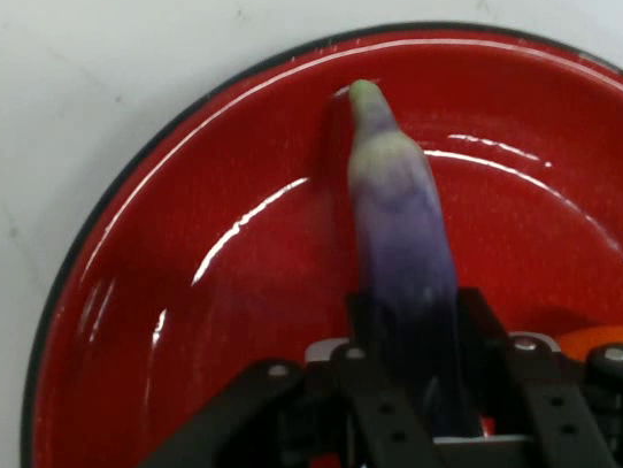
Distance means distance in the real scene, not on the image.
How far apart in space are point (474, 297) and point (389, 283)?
0.076 ft

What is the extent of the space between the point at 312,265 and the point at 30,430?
0.318ft

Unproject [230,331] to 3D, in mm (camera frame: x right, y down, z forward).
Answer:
(-26, 32, 223)

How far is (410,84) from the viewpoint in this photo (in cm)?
21.6

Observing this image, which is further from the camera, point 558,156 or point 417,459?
point 558,156

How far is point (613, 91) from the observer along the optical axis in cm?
21.3

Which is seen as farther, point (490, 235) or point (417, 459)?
point (490, 235)

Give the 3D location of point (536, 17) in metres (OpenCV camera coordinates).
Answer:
(0.080, -0.077, 0.252)

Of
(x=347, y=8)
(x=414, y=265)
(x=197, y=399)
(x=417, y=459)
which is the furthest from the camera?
(x=347, y=8)

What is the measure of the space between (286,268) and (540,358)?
0.334 ft

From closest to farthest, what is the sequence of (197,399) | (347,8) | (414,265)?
(414,265)
(197,399)
(347,8)

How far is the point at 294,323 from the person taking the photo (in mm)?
226

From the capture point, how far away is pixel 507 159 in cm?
23.6

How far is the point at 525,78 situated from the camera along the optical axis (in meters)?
0.215

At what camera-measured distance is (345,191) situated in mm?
231

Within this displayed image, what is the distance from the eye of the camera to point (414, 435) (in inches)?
4.33

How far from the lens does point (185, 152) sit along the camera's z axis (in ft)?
0.646

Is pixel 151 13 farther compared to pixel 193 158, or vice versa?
pixel 151 13

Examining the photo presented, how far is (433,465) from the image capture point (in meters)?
0.102

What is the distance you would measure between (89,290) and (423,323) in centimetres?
9.3

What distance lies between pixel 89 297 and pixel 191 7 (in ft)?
0.351

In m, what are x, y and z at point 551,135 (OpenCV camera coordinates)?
(0.078, -0.032, 0.230)

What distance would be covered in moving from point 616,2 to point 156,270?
189mm
